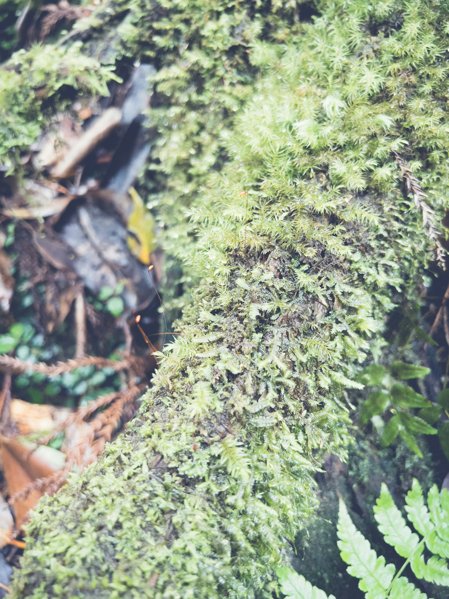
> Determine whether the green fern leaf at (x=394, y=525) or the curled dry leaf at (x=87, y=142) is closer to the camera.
The green fern leaf
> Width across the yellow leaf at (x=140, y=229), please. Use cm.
About 1.6 cm
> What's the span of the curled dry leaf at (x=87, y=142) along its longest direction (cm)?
About 5.8 cm
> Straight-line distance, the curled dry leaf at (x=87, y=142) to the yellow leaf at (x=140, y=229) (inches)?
About 2.4 in
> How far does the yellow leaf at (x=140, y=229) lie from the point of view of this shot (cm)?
About 24.8 cm
